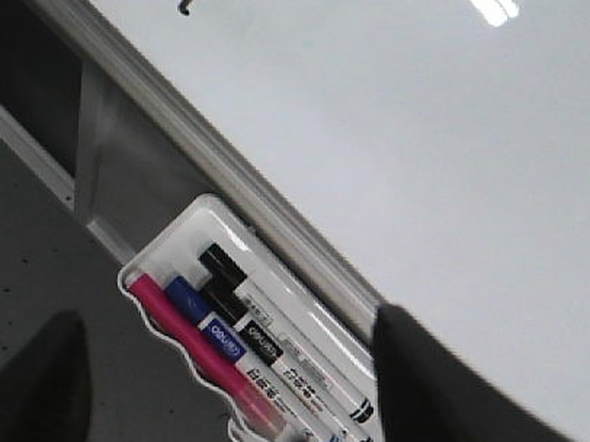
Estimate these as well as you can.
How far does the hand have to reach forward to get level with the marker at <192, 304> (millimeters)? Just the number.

280

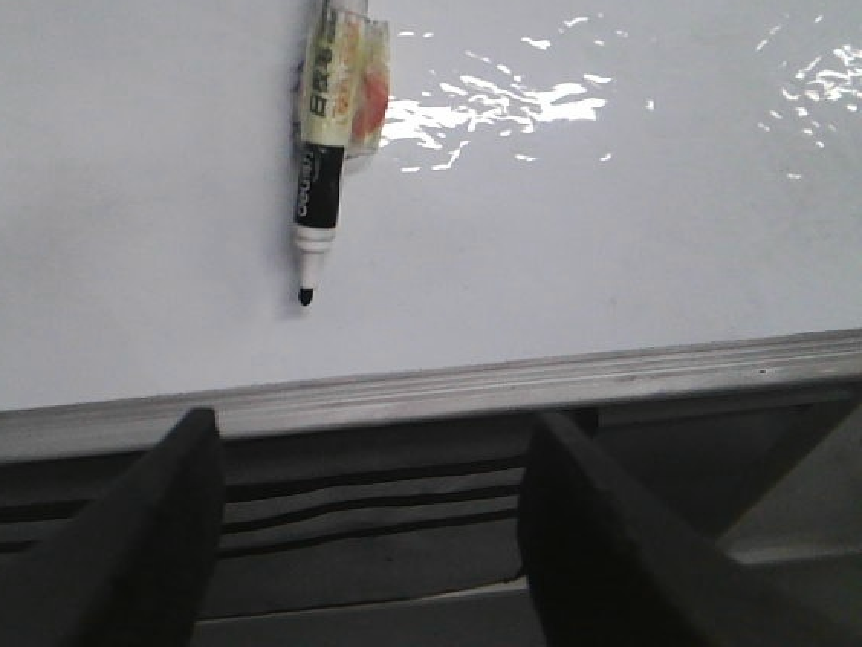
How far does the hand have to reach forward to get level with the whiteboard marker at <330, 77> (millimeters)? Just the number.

134

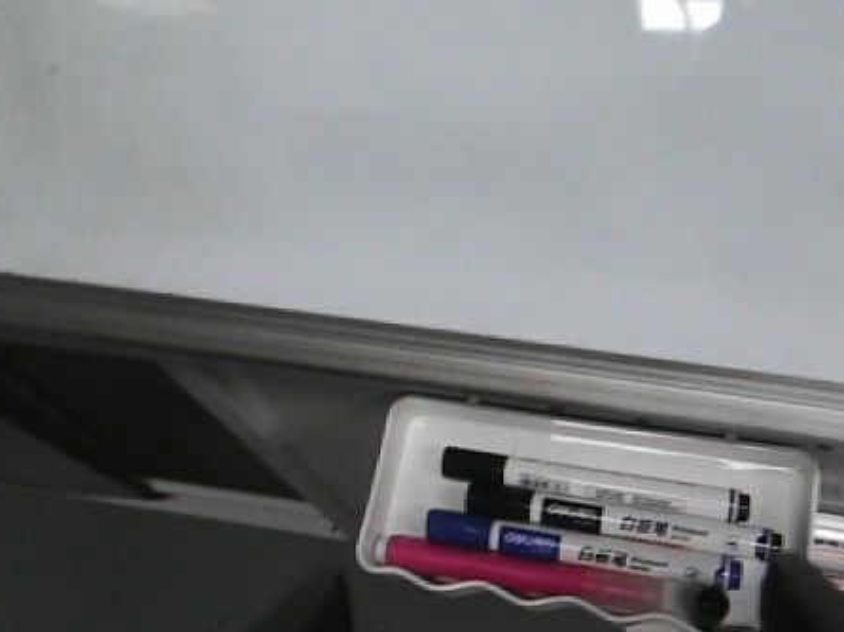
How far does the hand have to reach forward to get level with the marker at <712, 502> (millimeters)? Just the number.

266

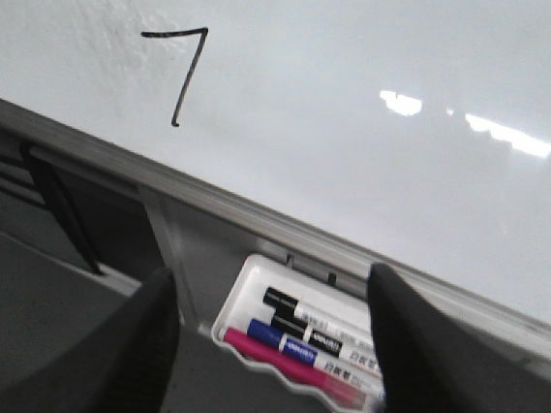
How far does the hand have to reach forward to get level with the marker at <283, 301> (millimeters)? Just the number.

257

